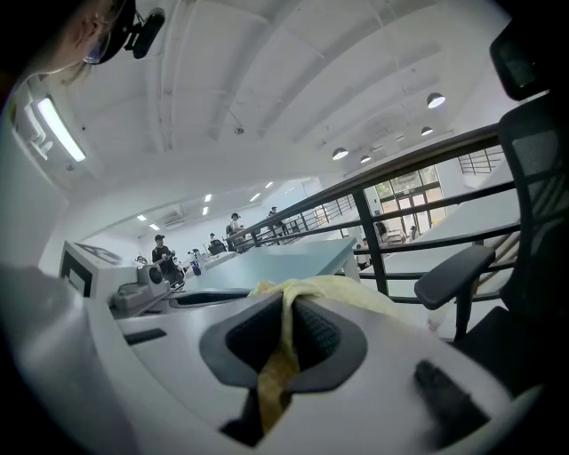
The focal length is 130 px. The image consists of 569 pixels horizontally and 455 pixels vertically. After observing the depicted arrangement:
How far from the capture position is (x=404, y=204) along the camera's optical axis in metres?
5.813

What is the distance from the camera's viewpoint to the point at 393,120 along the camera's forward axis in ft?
11.319

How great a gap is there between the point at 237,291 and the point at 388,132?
681.4cm

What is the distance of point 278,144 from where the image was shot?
13.753ft

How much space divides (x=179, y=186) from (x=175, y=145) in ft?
3.301

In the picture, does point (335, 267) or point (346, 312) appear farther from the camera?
point (335, 267)

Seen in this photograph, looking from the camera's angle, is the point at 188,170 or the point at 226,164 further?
the point at 226,164

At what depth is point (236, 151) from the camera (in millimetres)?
3343

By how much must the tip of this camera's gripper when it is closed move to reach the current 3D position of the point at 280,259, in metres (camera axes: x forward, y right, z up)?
(0.606, -0.033, -0.129)

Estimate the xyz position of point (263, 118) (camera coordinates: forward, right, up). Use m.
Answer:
(3.040, -0.663, 2.926)

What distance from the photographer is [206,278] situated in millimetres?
833

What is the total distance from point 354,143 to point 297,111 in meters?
3.112

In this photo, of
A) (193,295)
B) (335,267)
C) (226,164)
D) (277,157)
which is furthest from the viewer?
(277,157)

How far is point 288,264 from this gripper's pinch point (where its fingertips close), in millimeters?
490

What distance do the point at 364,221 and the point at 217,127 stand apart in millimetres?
3713

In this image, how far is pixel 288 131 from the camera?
3.979 metres

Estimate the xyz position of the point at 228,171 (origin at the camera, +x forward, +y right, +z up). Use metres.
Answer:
(3.210, -1.553, 1.418)

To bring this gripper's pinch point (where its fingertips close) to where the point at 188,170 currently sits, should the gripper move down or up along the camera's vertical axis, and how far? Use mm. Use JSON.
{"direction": "up", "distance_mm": 1354}

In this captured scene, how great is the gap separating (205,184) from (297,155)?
11.058ft

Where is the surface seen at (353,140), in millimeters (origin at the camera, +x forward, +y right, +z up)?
(4750, 2762, 3587)

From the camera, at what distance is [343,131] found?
4.215 metres

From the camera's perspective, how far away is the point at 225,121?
246.9 centimetres

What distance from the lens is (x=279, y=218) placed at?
116.6 centimetres

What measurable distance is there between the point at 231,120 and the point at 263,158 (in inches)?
58.53

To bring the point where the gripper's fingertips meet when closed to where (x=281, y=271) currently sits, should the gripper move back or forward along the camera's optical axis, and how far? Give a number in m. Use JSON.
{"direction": "forward", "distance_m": 0.419}

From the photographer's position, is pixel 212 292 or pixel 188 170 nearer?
pixel 212 292

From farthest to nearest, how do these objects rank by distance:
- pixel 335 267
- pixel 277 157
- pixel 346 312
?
pixel 277 157, pixel 335 267, pixel 346 312
